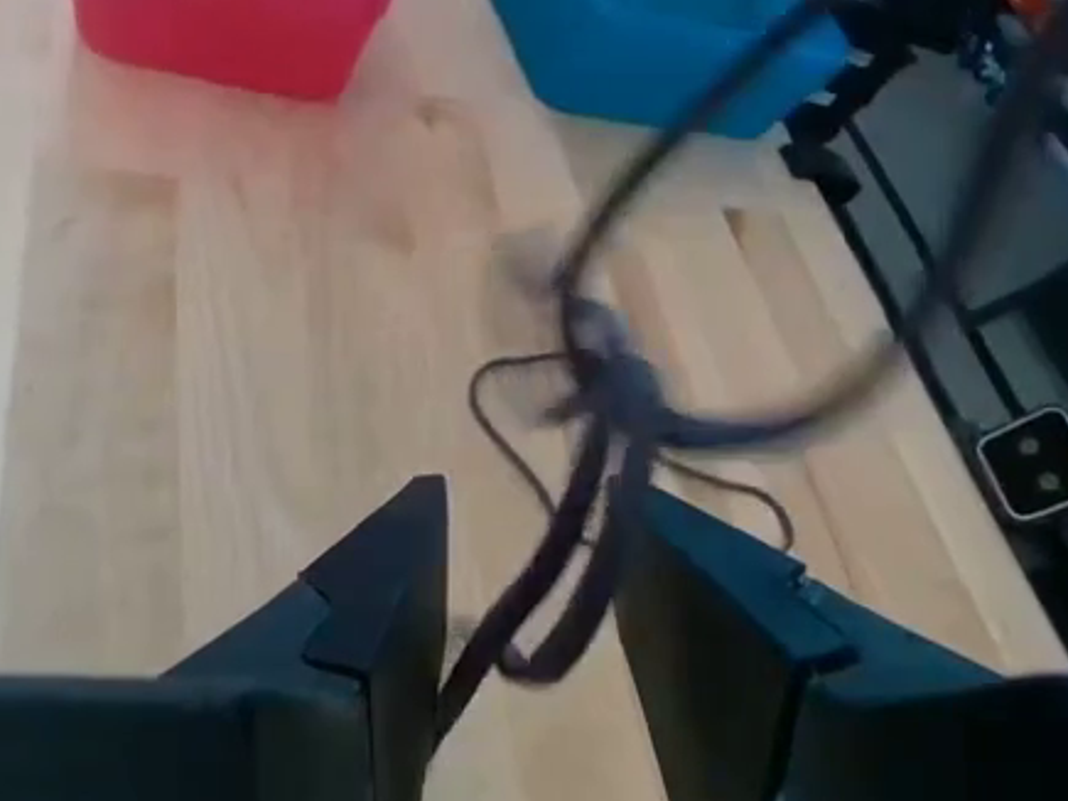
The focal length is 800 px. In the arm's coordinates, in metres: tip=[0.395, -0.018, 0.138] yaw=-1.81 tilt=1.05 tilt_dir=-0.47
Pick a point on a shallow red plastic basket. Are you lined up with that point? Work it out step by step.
Shallow red plastic basket: pixel (209, 8)
Going straight down, the gripper lands at: (307, 756)
Gap right in the image ≈ -0.079 m
Gap up in the image ≈ 0.249 m
Image right, in the arm's axes = (cos(yaw), sin(yaw)) = (cos(-1.81), sin(-1.81)) = (-0.237, -0.972)
Image up, in the arm's axes = (-sin(yaw), cos(yaw)) = (0.972, -0.237)
Move = gap right × image right + gap up × image up = -0.079 × (-0.237, -0.972) + 0.249 × (0.972, -0.237) = (0.261, 0.018) m
New position = tip + move = (0.395, -0.018) + (0.261, 0.018) = (0.656, 0.000) m
Distance to move = √(0.261² + 0.018²) = 0.262 m
Lined up (within 0.02 m)? 0.262 ≥ 0.02, so no
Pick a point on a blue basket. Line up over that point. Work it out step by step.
Blue basket: pixel (624, 57)
Going straight down, the gripper lands at: (307, 756)
Gap right in the image ≈ 0.109 m
Gap up in the image ≈ 0.321 m
Image right, in the arm's axes = (cos(yaw), sin(yaw)) = (cos(-1.81), sin(-1.81)) = (-0.237, -0.972)
Image up, in the arm's axes = (-sin(yaw), cos(yaw)) = (0.972, -0.237)
Move = gap right × image right + gap up × image up = 0.109 × (-0.237, -0.972) + 0.321 × (0.972, -0.237) = (0.286, -0.182) m
New position = tip + move = (0.395, -0.018) + (0.286, -0.182) = (0.681, -0.200) m
Distance to move = √(0.286² + (-0.182)²) = 0.339 m
Lined up before the move (within 0.02 m)? 0.339 ≥ 0.02, so no
